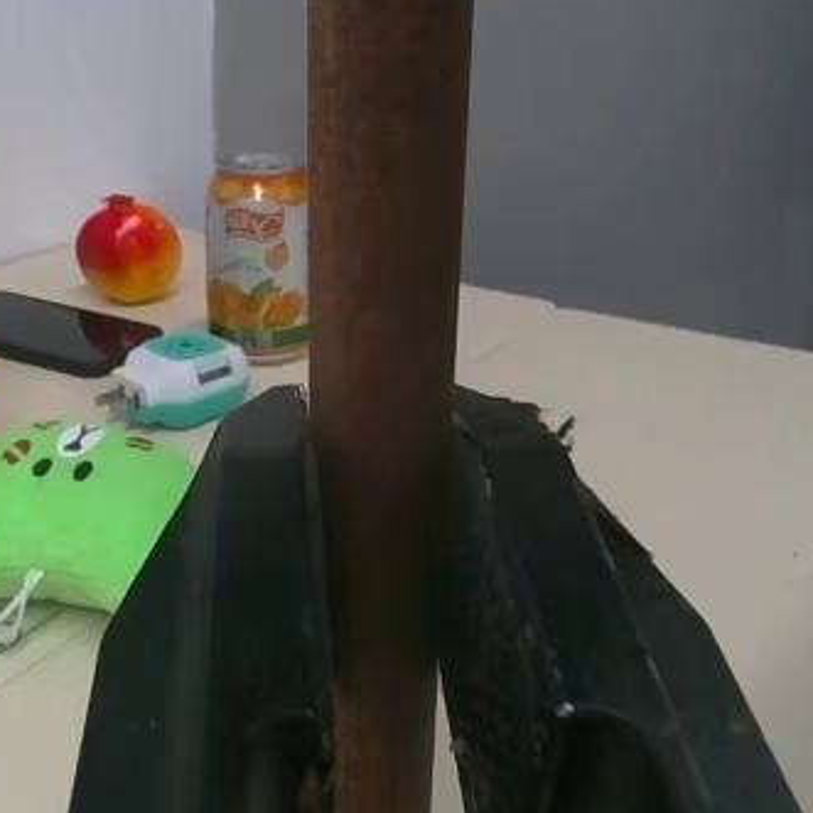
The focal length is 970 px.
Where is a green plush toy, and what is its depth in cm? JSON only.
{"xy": [67, 507], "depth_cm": 33.6}
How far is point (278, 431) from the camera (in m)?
0.081
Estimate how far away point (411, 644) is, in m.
0.086
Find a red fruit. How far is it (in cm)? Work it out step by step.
Location: (126, 244)
Opposite edges: (94, 216), (169, 290)
Size in pixels = √((169 − 94)² + (290 − 216)²) = 105 px
Real size ≈ 7.3 cm
Depth = focal length × real size ÷ size in pixels = 970 × 7.3 ÷ 105 = 67.4 cm
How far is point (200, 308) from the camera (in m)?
0.675
